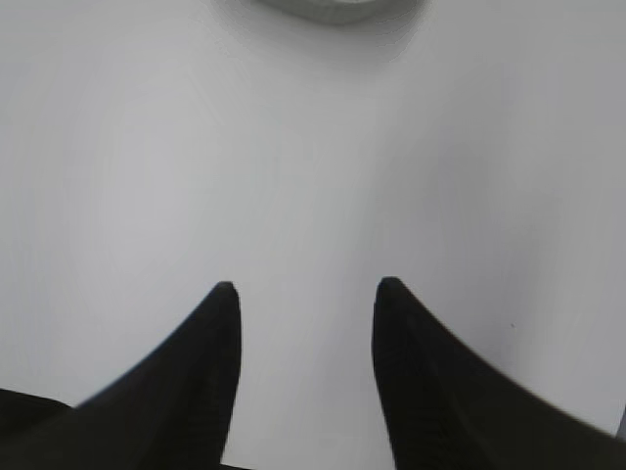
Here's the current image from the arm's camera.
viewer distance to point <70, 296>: 355 millimeters.
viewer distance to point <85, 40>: 333 millimeters.
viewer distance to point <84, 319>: 357 millimeters.
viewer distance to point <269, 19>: 338 millimeters.
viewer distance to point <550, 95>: 356 millimeters.
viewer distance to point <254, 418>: 374 millimeters.
